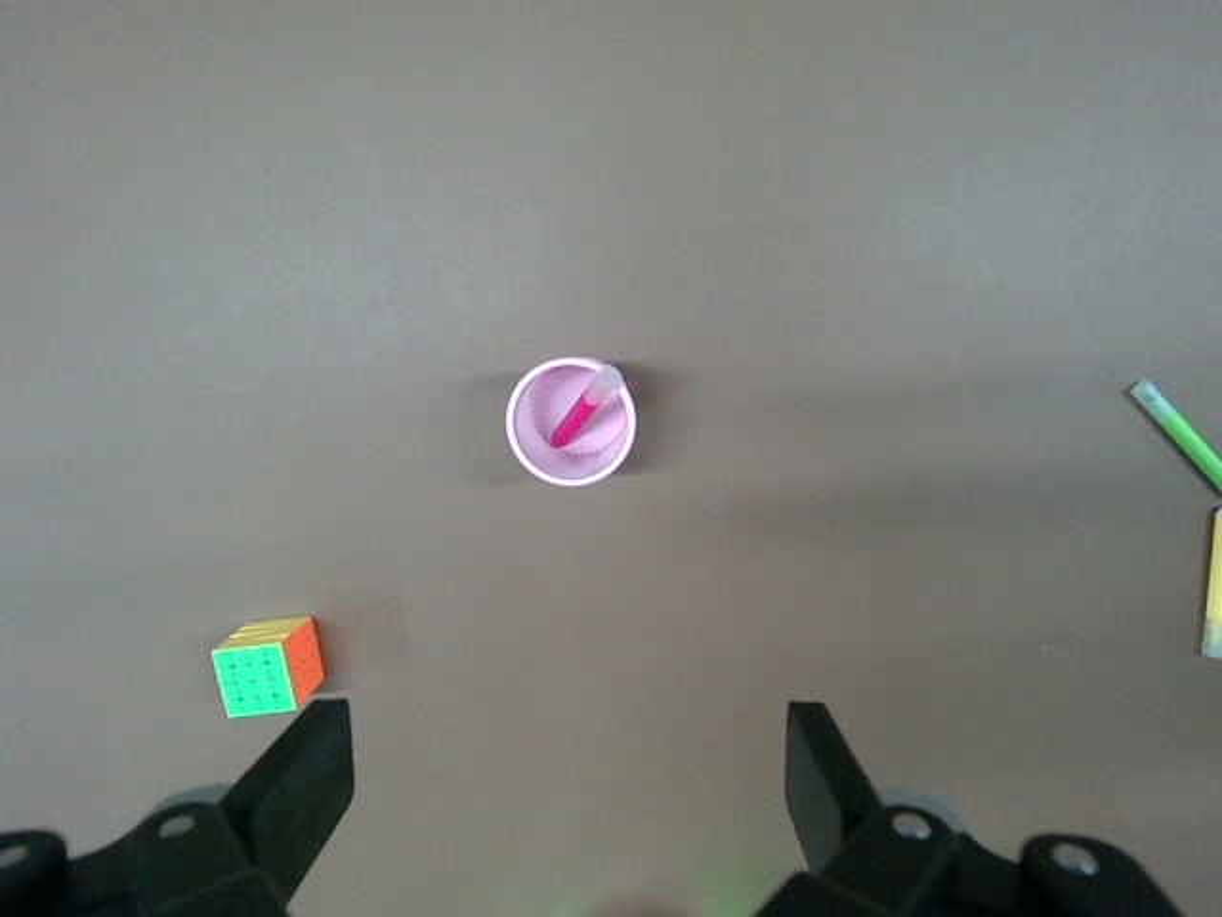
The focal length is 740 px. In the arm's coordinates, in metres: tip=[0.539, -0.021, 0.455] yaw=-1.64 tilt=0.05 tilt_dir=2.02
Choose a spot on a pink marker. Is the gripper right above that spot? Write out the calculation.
Pink marker: at (608, 381)
Going straight down, the gripper lands at: (629, 478)
Gap right in the picture ≈ -0.010 m
Gap up in the picture ≈ 0.082 m
Picture right, in the arm's axes = (cos(yaw), sin(yaw)) = (cos(-1.64), sin(-1.64)) = (-0.069, -0.998)
Picture up, in the arm's axes = (-sin(yaw), cos(yaw)) = (0.998, -0.069)
Move = gap right × picture right + gap up × picture up = -0.010 × (-0.069, -0.998) + 0.082 × (0.998, -0.069) = (0.083, 0.004) m
Target = tip + move = (0.539, -0.021) + (0.083, 0.004) = (0.622, -0.017) m
Length of the move = √(0.083² + 0.004²) = 0.083 m
Lined up (within 0.02 m)? 0.083 ≥ 0.02, so no
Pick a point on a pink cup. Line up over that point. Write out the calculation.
Pink cup: at (531, 392)
Going straight down, the gripper lands at: (629, 478)
Gap right in the picture ≈ -0.071 m
Gap up in the picture ≈ 0.073 m
Picture right, in the arm's axes = (cos(yaw), sin(yaw)) = (cos(-1.64), sin(-1.64)) = (-0.069, -0.998)
Picture up, in the arm's axes = (-sin(yaw), cos(yaw)) = (0.998, -0.069)
Move = gap right × picture right + gap up × picture up = -0.071 × (-0.069, -0.998) + 0.073 × (0.998, -0.069) = (0.078, 0.066) m
Target = tip + move = (0.539, -0.021) + (0.078, 0.066) = (0.617, 0.045) m
Length of the move = √(0.078² + 0.066²) = 0.102 m
Lined up to begin with (within 0.02 m)? 0.102 ≥ 0.02, so no
